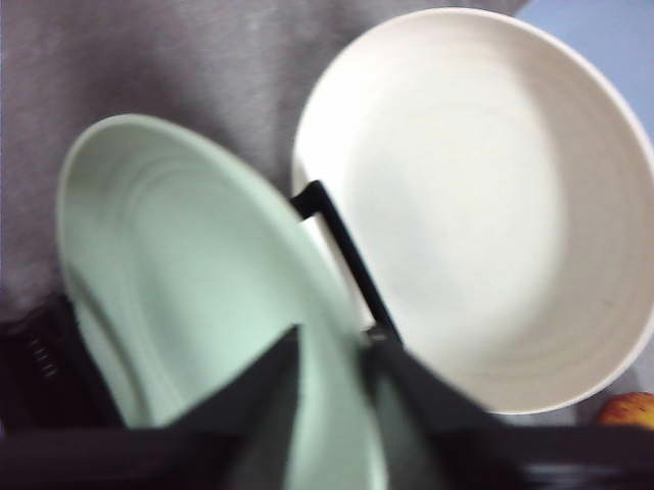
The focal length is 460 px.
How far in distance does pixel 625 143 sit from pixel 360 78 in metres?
0.127

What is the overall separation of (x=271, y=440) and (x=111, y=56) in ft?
1.003

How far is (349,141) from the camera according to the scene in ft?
0.882

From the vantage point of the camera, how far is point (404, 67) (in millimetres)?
228

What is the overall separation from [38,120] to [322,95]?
18.5cm

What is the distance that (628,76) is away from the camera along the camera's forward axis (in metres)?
0.287

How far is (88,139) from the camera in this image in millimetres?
204

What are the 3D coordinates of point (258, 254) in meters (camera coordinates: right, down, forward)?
(-0.031, 0.004, 0.186)

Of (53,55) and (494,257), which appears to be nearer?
(494,257)

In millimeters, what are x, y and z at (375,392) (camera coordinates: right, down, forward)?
(10, 37, 116)

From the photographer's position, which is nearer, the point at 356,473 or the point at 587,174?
the point at 356,473

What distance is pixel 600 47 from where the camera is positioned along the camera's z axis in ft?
0.945

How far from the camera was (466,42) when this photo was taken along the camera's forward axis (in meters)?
0.203

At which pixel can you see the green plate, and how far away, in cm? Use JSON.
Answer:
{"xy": [194, 297], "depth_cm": 22.7}

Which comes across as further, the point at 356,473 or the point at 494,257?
the point at 494,257

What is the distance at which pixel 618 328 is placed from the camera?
0.190 m

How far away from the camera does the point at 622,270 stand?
18.5 centimetres

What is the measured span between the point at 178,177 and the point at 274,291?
6.2cm
